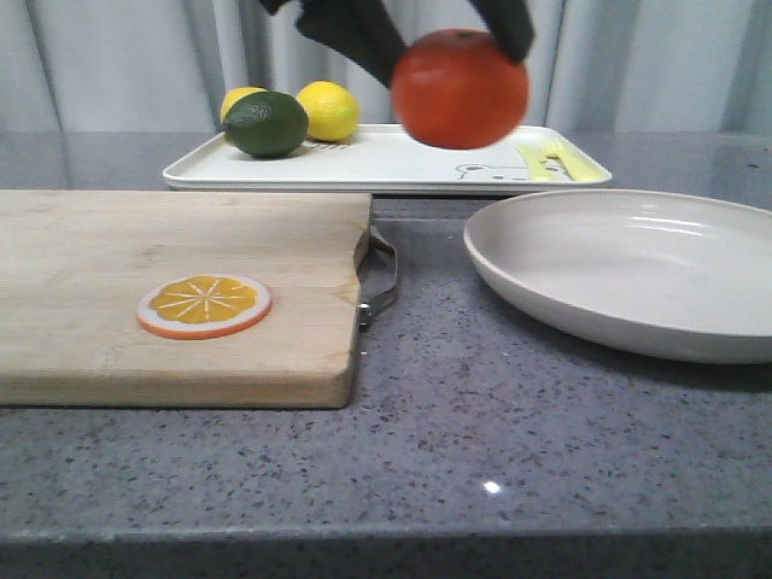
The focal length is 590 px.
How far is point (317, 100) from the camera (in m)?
0.643
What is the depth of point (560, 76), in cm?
73.7
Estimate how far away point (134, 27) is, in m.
0.700
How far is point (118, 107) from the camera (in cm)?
75.8
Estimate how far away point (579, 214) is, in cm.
39.6
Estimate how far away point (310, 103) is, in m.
0.645
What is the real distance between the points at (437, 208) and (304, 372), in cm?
29.0
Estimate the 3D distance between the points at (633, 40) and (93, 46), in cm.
69.3
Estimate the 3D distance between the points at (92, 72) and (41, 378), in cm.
65.5
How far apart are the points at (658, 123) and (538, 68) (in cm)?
19.2
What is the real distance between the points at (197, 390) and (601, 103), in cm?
72.9
